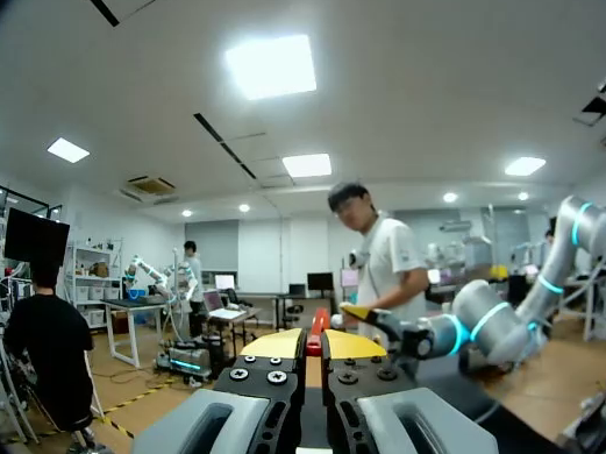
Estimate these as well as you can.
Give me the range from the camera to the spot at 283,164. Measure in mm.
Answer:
About 3323 millimetres.
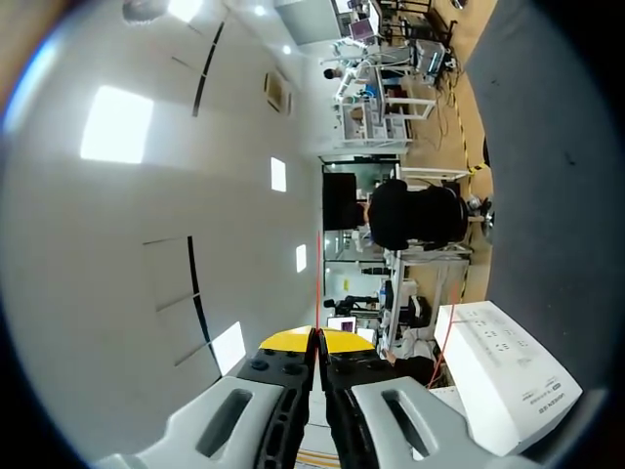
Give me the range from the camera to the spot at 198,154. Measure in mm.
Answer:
About 1761 millimetres.
